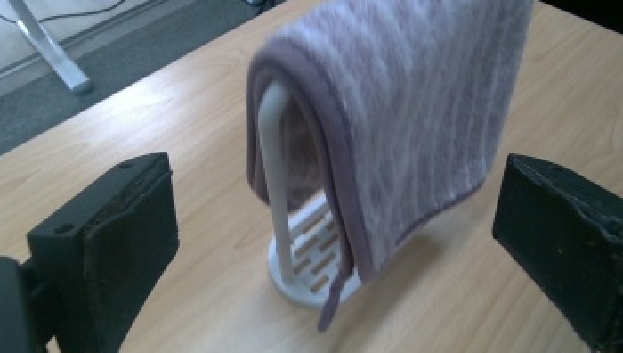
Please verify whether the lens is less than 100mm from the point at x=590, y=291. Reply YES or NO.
YES
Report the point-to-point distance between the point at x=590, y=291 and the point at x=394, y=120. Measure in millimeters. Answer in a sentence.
The distance from the point at x=590, y=291 to the point at x=394, y=120 is 102mm.
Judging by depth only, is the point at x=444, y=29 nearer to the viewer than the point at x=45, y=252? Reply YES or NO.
NO
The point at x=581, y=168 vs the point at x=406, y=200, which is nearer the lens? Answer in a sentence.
The point at x=581, y=168 and the point at x=406, y=200 differ in depth, and the closer of them is the point at x=406, y=200.
